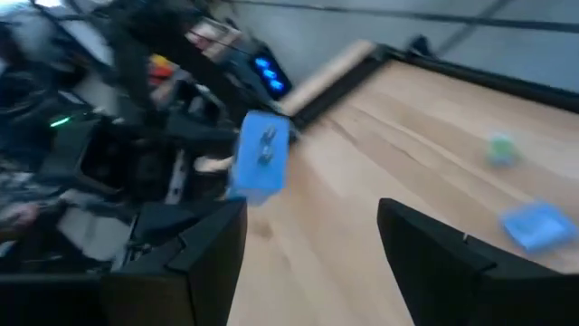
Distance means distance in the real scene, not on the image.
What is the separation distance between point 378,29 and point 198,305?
9.975 feet

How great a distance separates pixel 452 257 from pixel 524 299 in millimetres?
17

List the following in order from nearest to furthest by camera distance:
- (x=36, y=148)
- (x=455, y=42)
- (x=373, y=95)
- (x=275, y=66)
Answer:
(x=36, y=148) < (x=373, y=95) < (x=455, y=42) < (x=275, y=66)

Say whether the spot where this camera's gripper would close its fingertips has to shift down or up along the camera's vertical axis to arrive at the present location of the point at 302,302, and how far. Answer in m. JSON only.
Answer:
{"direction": "down", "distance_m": 0.198}

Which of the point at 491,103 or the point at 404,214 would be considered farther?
the point at 491,103

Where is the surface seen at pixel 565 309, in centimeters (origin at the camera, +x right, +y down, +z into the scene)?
(4.0, 2.2, 4.3)

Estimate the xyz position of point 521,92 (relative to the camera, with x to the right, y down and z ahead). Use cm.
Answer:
(38.4, -11.2, 47.9)

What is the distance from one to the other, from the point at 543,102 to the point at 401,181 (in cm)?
24.5

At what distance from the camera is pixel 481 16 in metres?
2.05

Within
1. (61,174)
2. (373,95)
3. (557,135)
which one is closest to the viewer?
(61,174)

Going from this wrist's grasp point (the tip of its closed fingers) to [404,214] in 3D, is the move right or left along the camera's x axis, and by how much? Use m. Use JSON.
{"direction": "right", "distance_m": 0.025}

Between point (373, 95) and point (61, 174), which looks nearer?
point (61, 174)

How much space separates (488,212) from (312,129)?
1.386ft

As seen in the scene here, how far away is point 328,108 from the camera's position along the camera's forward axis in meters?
0.75

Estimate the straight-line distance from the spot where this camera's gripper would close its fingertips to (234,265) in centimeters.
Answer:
3.6

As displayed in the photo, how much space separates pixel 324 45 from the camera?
121.10 inches

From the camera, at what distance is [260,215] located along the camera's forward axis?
2.052 ft

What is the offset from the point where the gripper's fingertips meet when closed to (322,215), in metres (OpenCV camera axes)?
(0.053, 0.082, 0.431)

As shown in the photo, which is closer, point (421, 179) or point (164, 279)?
point (164, 279)

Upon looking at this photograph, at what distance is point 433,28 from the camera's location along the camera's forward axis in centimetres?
226.0

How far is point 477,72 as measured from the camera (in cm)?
55.3

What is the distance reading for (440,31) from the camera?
7.219ft

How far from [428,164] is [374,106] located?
8.48 inches

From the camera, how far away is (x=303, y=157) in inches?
26.79

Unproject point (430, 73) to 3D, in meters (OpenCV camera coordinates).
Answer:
(0.309, -0.190, 0.636)

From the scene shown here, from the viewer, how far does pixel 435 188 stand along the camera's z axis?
18.06 inches

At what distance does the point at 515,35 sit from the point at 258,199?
2.24m
